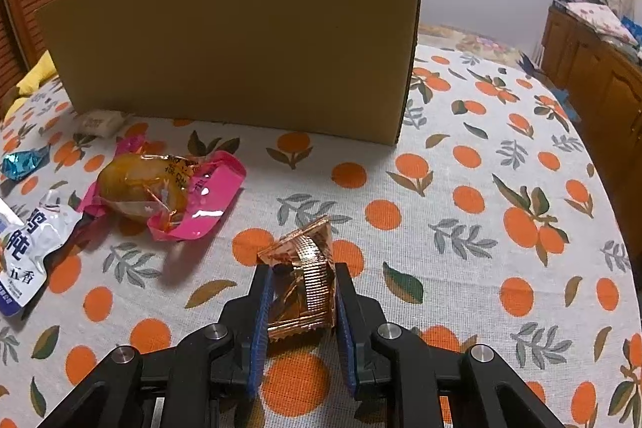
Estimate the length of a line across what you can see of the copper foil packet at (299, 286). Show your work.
Real size ≈ 4.0 cm
Edge pixels: (292, 231), (306, 331)
Size in pixels = √((306 − 292)² + (331 − 231)²) = 101 px
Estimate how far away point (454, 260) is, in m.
0.129
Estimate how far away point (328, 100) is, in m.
0.172
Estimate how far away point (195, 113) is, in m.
0.209
